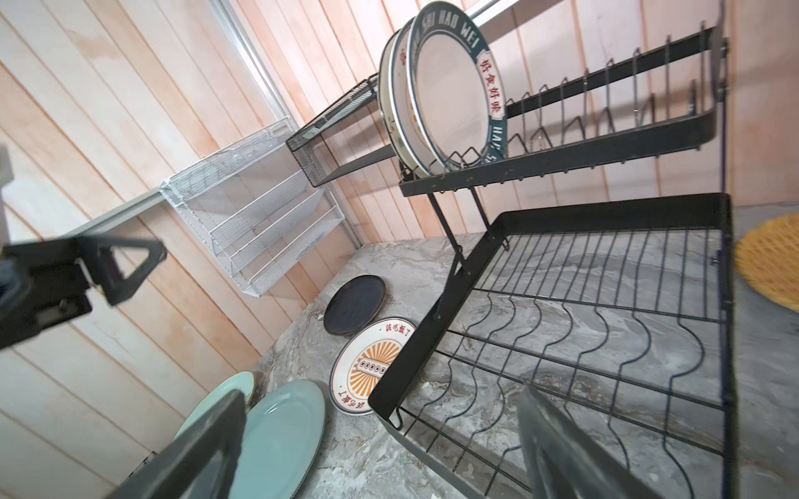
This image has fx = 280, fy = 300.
Q: For someone looking through this camera's viewfinder, is the dish rack seen at 267,231 on their right or left?
A: Left
Q: Should a centred tool travel away from or towards the right side of the frame to grab the dish rack seen at 267,231?
A: Away from
